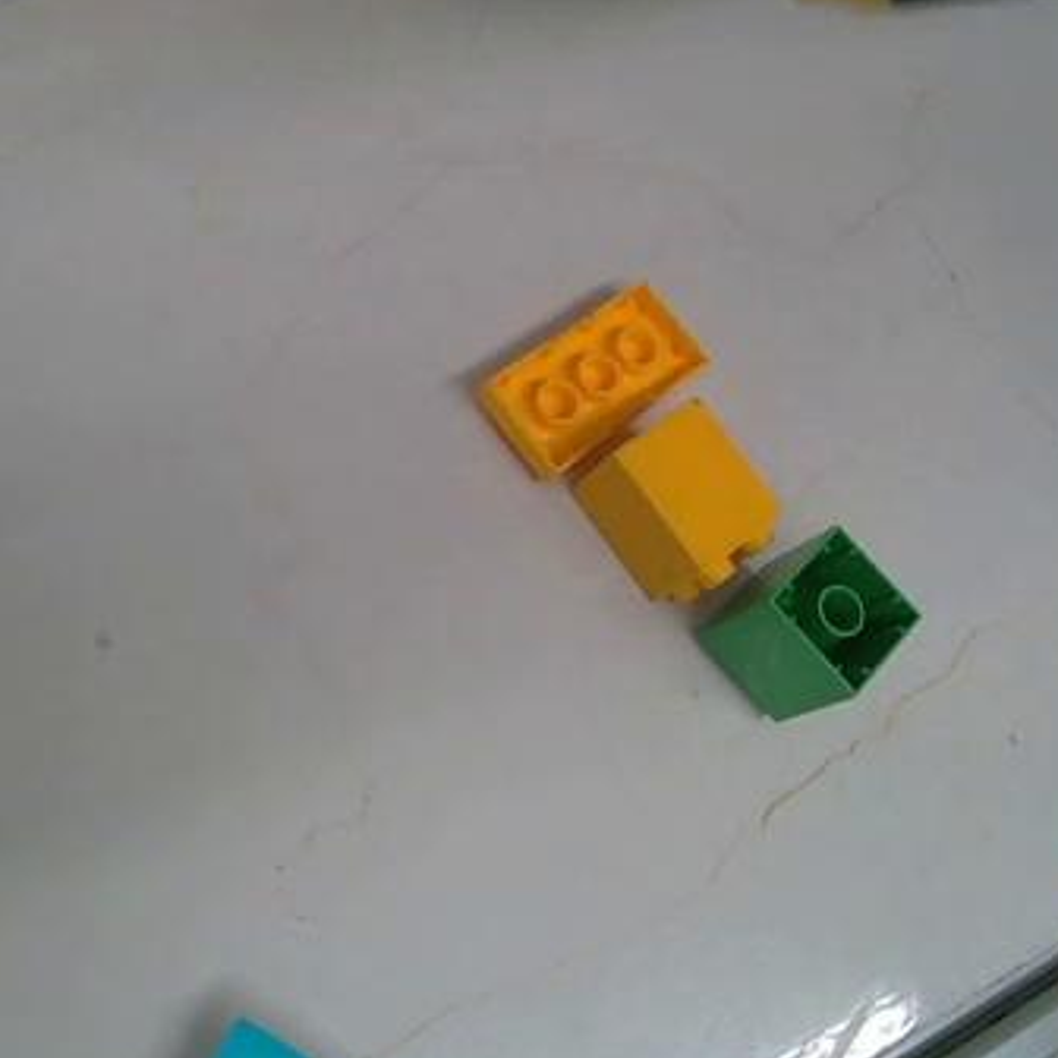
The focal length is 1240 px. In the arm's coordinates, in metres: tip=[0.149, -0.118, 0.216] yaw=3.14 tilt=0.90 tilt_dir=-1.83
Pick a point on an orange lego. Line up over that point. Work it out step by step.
Orange lego: at (625, 357)
Where the gripper would land: (195, 953)
Offset right in the image ≈ 0.105 m
Offset up in the image ≈ 0.153 m
Image right, in the arm's axes = (cos(yaw), sin(yaw)) = (cos(3.14), sin(3.14)) = (-1.000, 0.002)
Image up, in the arm's axes = (-sin(yaw), cos(yaw)) = (-0.002, -1.000)
Move = offset right × image right + offset up × image up = 0.105 × (-1.000, 0.002) + 0.153 × (-0.002, -1.000) = (-0.105, -0.153) m
Goal = tip + move = (0.149, -0.118) + (-0.105, -0.153) = (0.044, -0.271) m
Distance to move = √((-0.105)² + (-0.153)²) = 0.186 m
Lined up before the move (within 0.02 m)? 0.186 ≥ 0.02, so no
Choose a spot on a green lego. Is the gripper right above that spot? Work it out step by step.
Green lego: at (820, 618)
Where the gripper would land: (195, 953)
Offset right in the image ≈ 0.142 m
Offset up in the image ≈ 0.075 m
Image right, in the arm's axes = (cos(yaw), sin(yaw)) = (cos(3.14), sin(3.14)) = (-1.000, 0.002)
Image up, in the arm's axes = (-sin(yaw), cos(yaw)) = (-0.002, -1.000)
Move = offset right × image right + offset up × image up = 0.142 × (-1.000, 0.002) + 0.075 × (-0.002, -1.000) = (-0.142, -0.075) m
Goal = tip + move = (0.149, -0.118) + (-0.142, -0.075) = (0.007, -0.193) m
Distance to move = √((-0.142)² + (-0.075)²) = 0.161 m
Lined up (within 0.02 m)? 0.161 ≥ 0.02, so no
